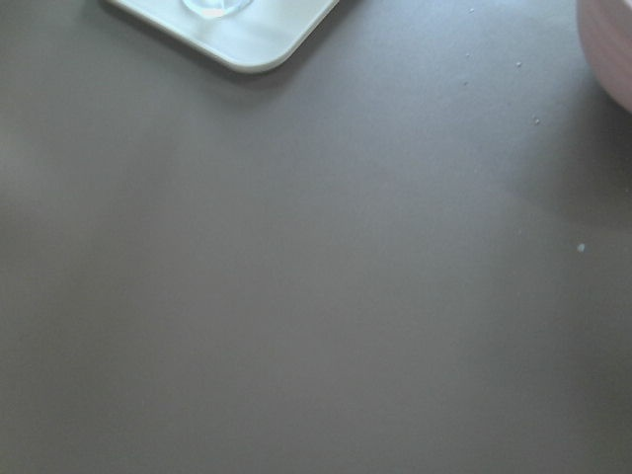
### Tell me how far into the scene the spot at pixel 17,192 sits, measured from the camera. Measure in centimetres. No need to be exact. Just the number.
29

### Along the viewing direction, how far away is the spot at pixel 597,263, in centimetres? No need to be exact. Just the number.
29

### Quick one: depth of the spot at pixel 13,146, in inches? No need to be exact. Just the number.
12

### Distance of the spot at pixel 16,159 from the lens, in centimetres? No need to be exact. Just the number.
30

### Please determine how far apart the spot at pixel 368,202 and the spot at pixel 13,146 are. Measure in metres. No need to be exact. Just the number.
0.24

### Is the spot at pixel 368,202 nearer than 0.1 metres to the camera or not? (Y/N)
N.

